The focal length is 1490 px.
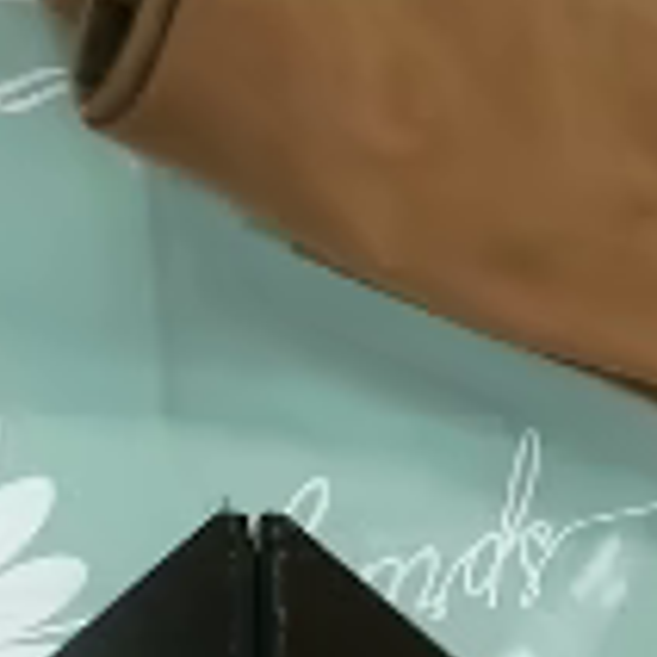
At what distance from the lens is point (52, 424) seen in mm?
310

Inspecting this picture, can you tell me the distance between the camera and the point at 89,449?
31.4 cm

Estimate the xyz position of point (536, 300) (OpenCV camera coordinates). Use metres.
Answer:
(0.049, -0.007, 0.356)

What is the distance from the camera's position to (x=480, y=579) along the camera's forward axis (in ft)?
1.208

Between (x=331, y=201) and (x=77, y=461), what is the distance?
7.8cm

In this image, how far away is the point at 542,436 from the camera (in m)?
0.379

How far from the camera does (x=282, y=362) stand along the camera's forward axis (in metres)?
0.340

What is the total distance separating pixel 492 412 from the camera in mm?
371

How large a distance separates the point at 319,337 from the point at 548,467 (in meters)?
0.076

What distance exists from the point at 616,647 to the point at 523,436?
0.064 meters

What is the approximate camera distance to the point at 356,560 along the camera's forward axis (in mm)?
349

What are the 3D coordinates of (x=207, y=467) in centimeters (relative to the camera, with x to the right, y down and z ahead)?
(-2.7, 3.1, 32.9)

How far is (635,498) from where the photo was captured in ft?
1.299

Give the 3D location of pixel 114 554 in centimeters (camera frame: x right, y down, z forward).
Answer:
(-4.6, 4.8, 31.6)

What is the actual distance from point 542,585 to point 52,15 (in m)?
0.185

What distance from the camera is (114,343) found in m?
0.317

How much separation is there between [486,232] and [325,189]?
0.045m

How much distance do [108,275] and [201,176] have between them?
29 millimetres
